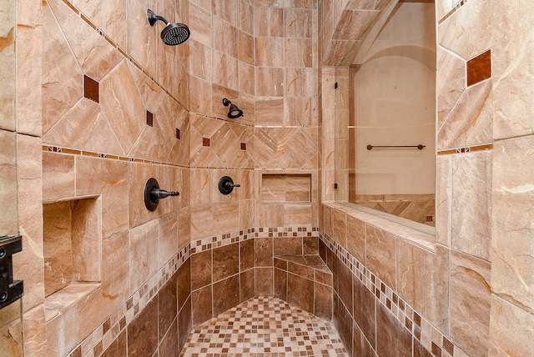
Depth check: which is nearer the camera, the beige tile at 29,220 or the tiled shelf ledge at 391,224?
Closer: the beige tile
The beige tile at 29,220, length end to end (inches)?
Roughly 12.5 inches at its longest.
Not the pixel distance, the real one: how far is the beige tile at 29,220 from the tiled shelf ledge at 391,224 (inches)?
I get 49.2 inches.
